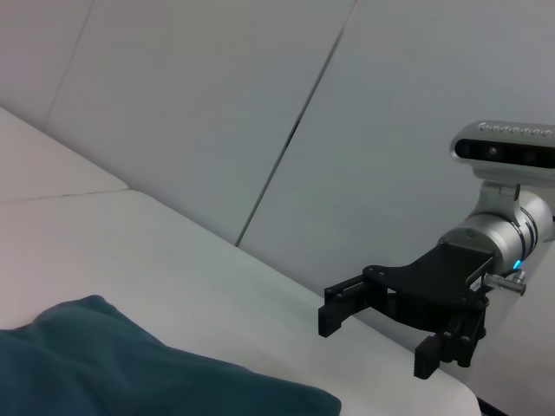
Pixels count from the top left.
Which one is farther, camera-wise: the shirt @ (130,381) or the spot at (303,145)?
The spot at (303,145) sits farther back.

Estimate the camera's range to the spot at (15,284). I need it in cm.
Approximately 44.0 centimetres.

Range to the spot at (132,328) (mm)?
The depth is 430 millimetres.

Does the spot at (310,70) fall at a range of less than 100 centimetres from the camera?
yes

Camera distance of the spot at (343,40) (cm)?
That's 75.9 centimetres.

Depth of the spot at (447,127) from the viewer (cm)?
Depth: 73.7 centimetres.

